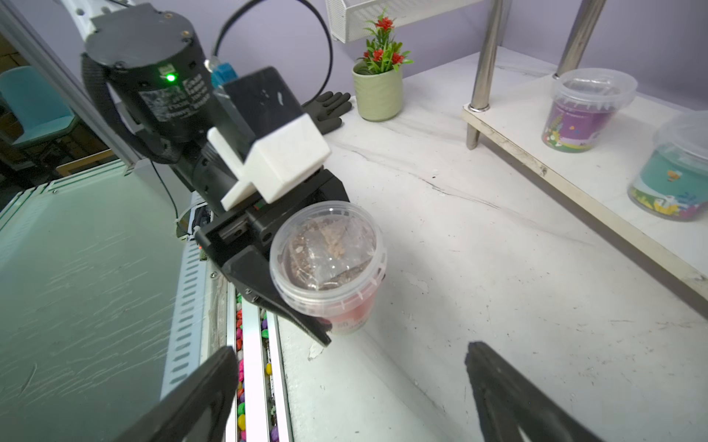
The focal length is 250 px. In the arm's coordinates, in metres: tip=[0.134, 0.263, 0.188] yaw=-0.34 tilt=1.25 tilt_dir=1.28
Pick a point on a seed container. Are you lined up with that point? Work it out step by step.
Seed container: pixel (329, 260)
Spot straight below the gripper: (380, 425)
Offset right in the image ≈ -0.015 m
Offset up in the image ≈ 0.053 m
Image right, in the arm's axes = (cos(yaw), sin(yaw)) = (cos(-0.34), sin(-0.34)) = (0.943, -0.333)
Image up, in the arm's axes = (-sin(yaw), cos(yaw)) = (0.333, 0.943)
Move = offset right * image right + offset up * image up = -0.015 * (0.943, -0.333) + 0.053 * (0.333, 0.943) = (0.004, 0.055) m
New position = tip + move = (0.134, 0.263) + (0.004, 0.055) = (0.138, 0.318) m
Distance to move = sqrt(0.004^2 + 0.055^2) = 0.055 m
Lined up (within 0.02 m)? 0.055 >= 0.02, so no
